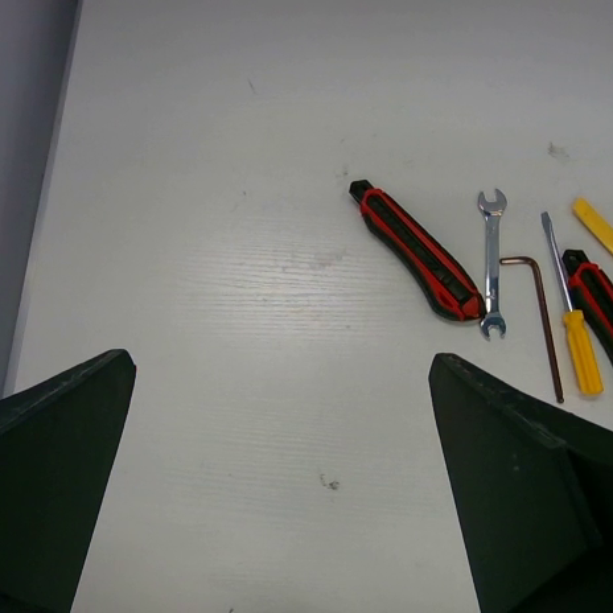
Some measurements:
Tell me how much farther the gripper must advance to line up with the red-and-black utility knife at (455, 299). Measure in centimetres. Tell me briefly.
Estimated 19.0 cm.
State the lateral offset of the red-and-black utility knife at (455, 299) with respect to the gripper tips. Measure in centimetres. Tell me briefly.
13.2 cm right, more or less.
